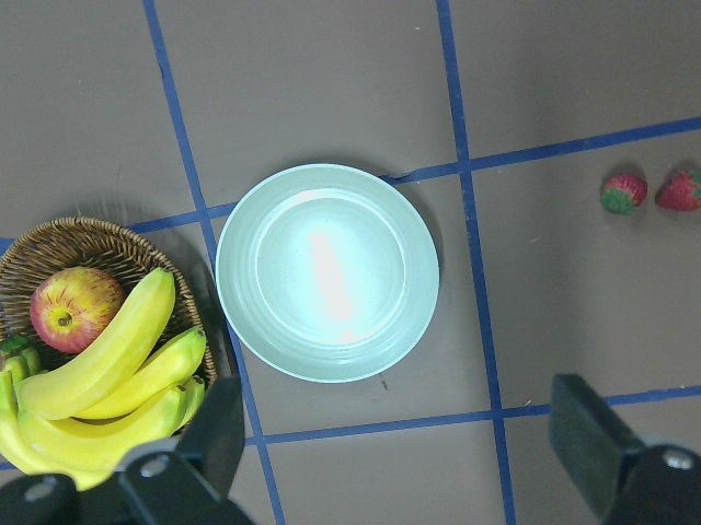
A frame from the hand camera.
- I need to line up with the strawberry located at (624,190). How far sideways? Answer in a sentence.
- To be in line with the strawberry located at (624,190), the fingertips should slide 0.189 metres right.
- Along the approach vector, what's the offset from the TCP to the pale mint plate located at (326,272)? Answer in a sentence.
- The fingertips would draw even with the pale mint plate after a forward move of 0.301 metres.
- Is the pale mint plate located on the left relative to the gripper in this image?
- Yes
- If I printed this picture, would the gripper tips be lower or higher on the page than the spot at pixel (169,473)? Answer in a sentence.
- The gripper tips are higher in the picture.
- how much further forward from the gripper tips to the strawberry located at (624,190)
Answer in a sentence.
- Depth-wise, along the approach, the strawberry located at (624,190) lies in front of the fingers by 0.257 metres.
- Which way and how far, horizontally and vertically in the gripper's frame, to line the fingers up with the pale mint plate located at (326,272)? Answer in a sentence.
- In the tool frame, pointing the fingers straight at the pale mint plate located at (326,272) calls for a shift of 0.047 metres left and 0.035 metres down.
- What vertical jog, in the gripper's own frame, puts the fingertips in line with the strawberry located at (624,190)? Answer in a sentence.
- The gripper-frame vertical offset from the gripper line to the strawberry located at (624,190) comes out to 0.042 metres up.
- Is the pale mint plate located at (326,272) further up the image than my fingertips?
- Yes.
